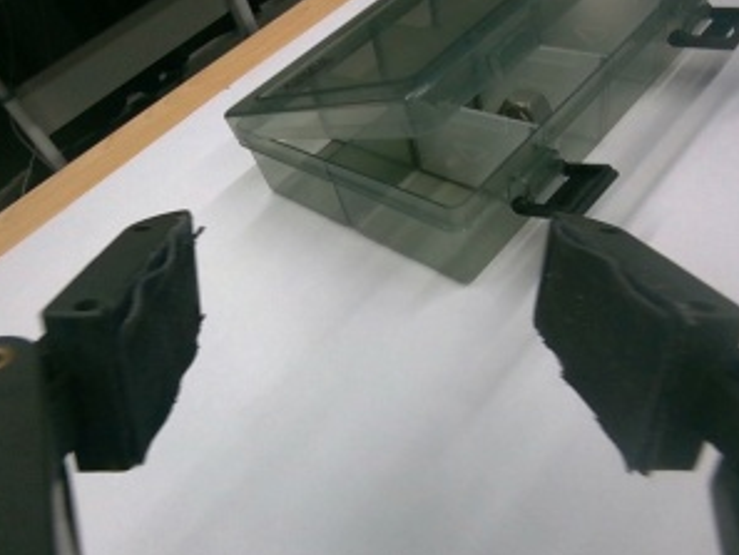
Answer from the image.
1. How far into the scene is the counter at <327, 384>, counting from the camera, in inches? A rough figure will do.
I'd say 8in.
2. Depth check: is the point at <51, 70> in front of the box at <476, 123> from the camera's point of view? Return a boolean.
False
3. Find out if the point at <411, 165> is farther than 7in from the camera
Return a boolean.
True
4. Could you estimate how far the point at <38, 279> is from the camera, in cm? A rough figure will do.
It's about 28cm away.
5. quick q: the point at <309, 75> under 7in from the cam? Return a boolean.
False
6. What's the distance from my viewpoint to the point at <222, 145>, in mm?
Around 326mm.
